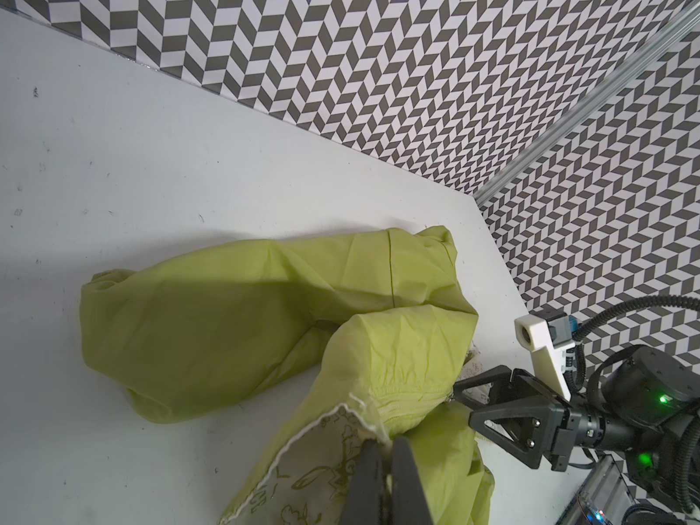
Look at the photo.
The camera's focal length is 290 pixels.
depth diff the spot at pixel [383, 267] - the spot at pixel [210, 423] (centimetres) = 12.6
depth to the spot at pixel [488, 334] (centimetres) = 56.8
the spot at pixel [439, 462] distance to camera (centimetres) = 25.7
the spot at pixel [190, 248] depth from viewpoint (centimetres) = 33.4
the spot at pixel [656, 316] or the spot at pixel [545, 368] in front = spot at pixel [545, 368]
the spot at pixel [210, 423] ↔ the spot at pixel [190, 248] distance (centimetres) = 16.9
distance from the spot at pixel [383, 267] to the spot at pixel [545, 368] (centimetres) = 21.5
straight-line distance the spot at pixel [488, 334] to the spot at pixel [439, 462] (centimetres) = 37.1
